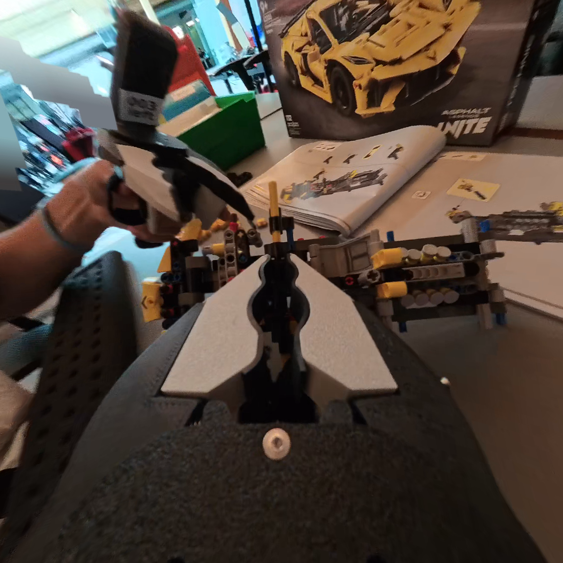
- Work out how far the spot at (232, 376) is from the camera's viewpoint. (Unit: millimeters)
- About 67 mm
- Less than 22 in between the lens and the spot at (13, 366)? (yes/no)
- Yes
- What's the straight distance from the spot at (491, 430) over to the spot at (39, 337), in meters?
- About 0.537 m
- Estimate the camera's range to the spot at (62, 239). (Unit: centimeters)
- About 30.3 cm
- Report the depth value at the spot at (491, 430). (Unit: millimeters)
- About 129 mm
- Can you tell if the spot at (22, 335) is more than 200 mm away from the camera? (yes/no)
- Yes
